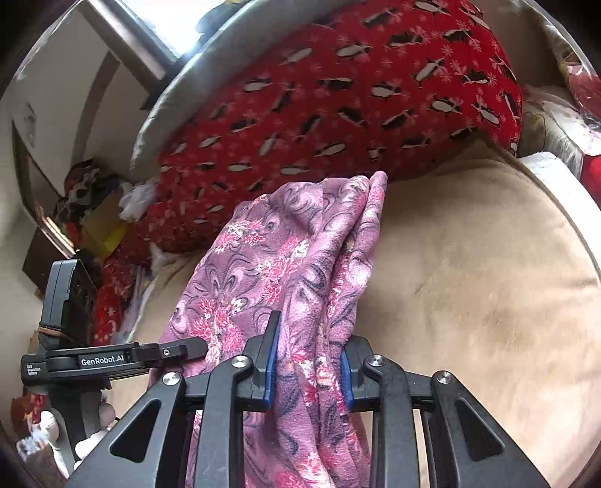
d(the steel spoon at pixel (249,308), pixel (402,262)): Steel spoon not found
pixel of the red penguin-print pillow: (338,94)
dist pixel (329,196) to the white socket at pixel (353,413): No white socket visible
